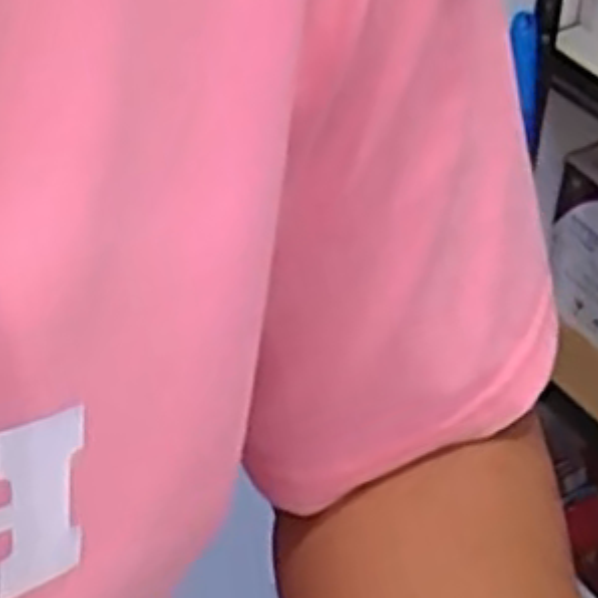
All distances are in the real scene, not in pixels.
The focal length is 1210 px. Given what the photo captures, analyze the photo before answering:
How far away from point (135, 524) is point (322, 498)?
0.126 m

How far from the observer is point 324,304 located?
30.1 cm

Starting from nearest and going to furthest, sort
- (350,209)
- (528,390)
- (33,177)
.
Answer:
(33,177), (350,209), (528,390)

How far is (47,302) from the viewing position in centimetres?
20.4

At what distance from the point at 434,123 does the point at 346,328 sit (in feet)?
0.186

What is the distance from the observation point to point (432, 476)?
1.127 feet

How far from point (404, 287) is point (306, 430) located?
51 millimetres

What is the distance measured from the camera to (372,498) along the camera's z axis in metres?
0.347

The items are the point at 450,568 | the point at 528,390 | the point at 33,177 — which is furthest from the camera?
the point at 528,390

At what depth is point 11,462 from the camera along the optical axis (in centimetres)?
20.6

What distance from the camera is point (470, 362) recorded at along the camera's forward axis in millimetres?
334

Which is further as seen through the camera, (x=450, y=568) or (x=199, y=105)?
(x=450, y=568)

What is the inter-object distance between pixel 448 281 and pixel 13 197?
0.146 metres

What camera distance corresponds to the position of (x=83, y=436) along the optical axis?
0.715 feet

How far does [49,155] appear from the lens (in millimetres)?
202

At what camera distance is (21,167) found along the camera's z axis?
0.199 meters

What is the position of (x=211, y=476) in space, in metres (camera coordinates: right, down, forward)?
(-0.018, 0.037, 0.250)

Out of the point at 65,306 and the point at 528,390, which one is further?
the point at 528,390

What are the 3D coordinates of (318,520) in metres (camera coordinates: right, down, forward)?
(0.006, 0.066, 0.357)

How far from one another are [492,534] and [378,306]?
0.246 ft

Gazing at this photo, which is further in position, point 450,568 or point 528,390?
point 528,390

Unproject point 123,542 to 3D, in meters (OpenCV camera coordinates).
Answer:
(-0.034, 0.047, 0.234)
